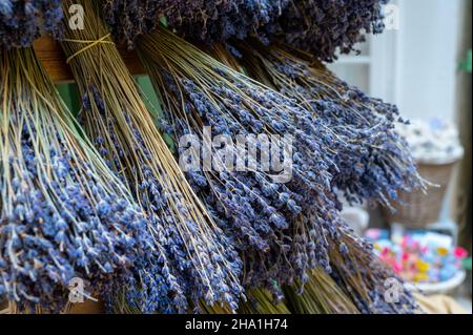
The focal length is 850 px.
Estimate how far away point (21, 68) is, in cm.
110.1
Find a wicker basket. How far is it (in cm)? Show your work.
Location: (420, 201)
Opposite edges: (402, 223), (454, 162)
Size in pixels = √((454 − 402)² + (223 − 162)²) = 80 px
Physical size ≈ 26.0 cm
Depth = focal length × physical size / size in pixels = 850 × 26.0 / 80 = 276.2 cm
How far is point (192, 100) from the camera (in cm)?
118.8
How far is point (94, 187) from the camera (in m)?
1.03
